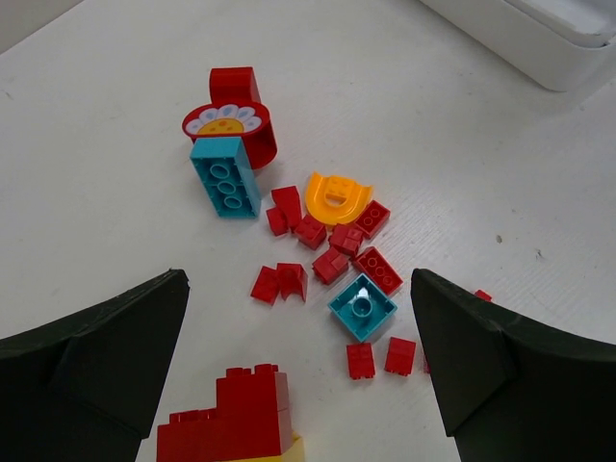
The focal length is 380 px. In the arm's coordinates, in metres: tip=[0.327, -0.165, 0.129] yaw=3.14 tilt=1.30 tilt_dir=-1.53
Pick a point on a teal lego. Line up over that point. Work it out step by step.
Teal lego: pixel (218, 159)
Spot straight below the gripper: (330, 328)
Error right in the image ≈ -0.064 m
Error up in the image ≈ 0.102 m
Image right, in the arm's axes = (cos(yaw), sin(yaw)) = (cos(3.14), sin(3.14)) = (-1.000, 0.002)
Image up, in the arm's axes = (-sin(yaw), cos(yaw)) = (-0.002, -1.000)
Move = error right × image right + error up × image up = -0.064 × (-1.000, 0.002) + 0.102 × (-0.002, -1.000) = (0.064, -0.102) m
New position = tip + move = (0.327, -0.165) + (0.064, -0.102) = (0.391, -0.267) m
Distance to move = √(0.064² + (-0.102)²) = 0.120 m
Lined up already (within 0.02 m)? 0.120 ≥ 0.02, so no
